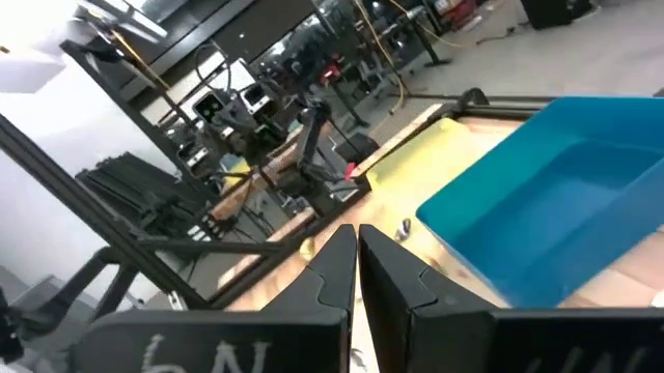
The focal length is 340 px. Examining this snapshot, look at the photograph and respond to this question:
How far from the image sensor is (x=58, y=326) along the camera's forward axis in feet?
1.83

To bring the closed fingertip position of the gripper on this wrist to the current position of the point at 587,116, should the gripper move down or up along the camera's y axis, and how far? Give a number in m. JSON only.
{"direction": "up", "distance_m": 0.095}

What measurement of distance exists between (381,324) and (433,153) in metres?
0.50

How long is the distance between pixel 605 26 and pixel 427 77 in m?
1.49

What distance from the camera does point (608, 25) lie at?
7.002 ft

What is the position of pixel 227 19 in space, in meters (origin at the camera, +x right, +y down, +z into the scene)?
(-0.789, -1.256, 2.586)

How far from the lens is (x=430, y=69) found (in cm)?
353.5

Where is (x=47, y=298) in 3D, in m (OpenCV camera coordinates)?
(-0.494, 0.205, 0.584)

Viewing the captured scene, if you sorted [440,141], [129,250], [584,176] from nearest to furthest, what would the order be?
[584,176] < [440,141] < [129,250]

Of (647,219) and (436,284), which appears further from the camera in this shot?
(647,219)

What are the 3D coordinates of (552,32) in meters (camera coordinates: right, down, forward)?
(1.676, -1.128, 2.519)

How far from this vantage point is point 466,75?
289.1cm

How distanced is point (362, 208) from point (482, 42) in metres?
3.28

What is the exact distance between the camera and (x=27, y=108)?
215.1 cm

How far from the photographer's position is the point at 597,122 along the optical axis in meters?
0.39

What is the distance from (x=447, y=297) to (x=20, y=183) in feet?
9.39

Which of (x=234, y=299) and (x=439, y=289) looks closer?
(x=439, y=289)

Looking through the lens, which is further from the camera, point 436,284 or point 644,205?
point 644,205

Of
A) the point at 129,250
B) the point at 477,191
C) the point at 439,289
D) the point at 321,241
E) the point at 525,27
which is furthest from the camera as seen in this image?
the point at 525,27

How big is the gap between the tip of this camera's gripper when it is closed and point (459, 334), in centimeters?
6.4

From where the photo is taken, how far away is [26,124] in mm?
2158

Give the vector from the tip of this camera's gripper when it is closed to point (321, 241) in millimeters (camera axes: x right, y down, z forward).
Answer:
(-27, 87, 486)

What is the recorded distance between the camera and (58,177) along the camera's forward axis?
597 mm

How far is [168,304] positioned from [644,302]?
2.294 feet

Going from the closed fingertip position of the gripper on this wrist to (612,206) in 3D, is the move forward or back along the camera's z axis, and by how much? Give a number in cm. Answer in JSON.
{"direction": "forward", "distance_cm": 15.3}

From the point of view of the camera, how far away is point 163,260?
0.71 metres

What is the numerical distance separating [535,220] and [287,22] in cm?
285.4
